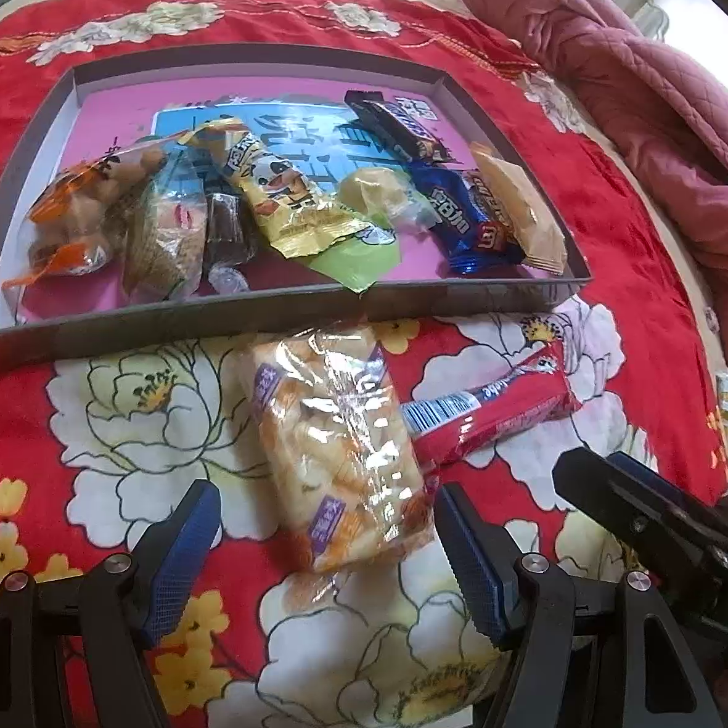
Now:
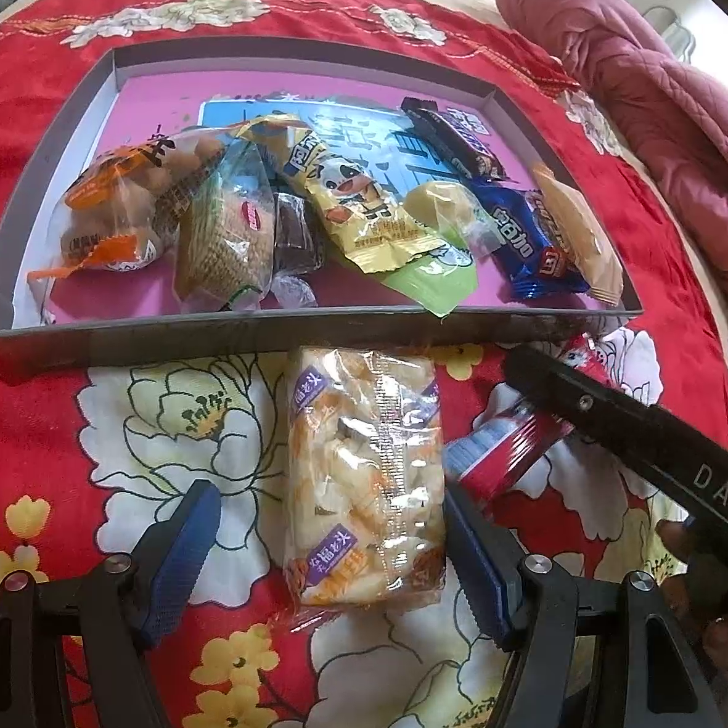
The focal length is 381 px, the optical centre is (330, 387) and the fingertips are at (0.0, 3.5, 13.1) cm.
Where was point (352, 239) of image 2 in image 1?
[277, 229]
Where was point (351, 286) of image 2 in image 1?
[282, 272]
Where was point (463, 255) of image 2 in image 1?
[386, 234]
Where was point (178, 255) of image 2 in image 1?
[125, 256]
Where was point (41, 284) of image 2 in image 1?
[14, 291]
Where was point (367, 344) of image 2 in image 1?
[300, 323]
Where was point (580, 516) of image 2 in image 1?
[530, 486]
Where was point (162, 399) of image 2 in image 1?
[116, 380]
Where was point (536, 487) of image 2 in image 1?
[482, 456]
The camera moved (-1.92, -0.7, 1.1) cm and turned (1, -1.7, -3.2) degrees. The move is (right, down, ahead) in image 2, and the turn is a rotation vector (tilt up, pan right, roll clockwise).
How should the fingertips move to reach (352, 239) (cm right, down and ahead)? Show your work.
In image 1: (277, 229)
Lens distortion: small
Without the rotation = (277, 229) rotated by (-1, 1.7, 3.2) degrees = (297, 235)
Disparity in x = 297 - 352 = -55 px
Pixels from centre = 297 - 330 = -33 px
Depth = (focal length × move right - pixels from centre × move ahead) / disparity = (381 × (-1.92) - (-33) × 1.1) / (-55) = (-731.52 - (-36.3)) / (-55) = -695.22 / (-55) = 12.6 cm
Right of the camera ≈ 0.8 cm
Down from the camera ≈ -5.2 cm
Offset = (right, down, depth) - fingertips = (0.8, -5.2, 12.6) - (0.0, 3.5, 13.1) = (0.8, -8.7, -0.5) cm
Between the fingers? no
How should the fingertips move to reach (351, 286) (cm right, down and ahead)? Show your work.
In image 1: (282, 272)
Lens distortion: small
Without the rotation = (282, 272) rotated by (-1, 1.7, 3.2) degrees = (300, 277)
Disparity in x = 300 - 351 = -51 px
Pixels from centre = 300 - 330 = -30 px
Depth = (focal length × move right - pixels from centre × move ahead) / disparity = (381 × (-1.92) - (-30) × 1.1) / (-51) = (-731.52 - (-33)) / (-51) = -698.52 / (-51) = 13.7 cm
Right of the camera = (x - centre x) × depth / focal length = (351 - 330) × 13.7 / 381 = 0.8 cm
Down from the camera = (y - centre y) × depth / focal length = (286 - 387) × 13.7 / 381 = -3.6 cm
Offset = (right, down, depth) - fingertips = (0.8, -3.6, 13.7) - (0.0, 3.5, 13.1) = (0.8, -7.1, 0.6) cm
Between the fingers? no
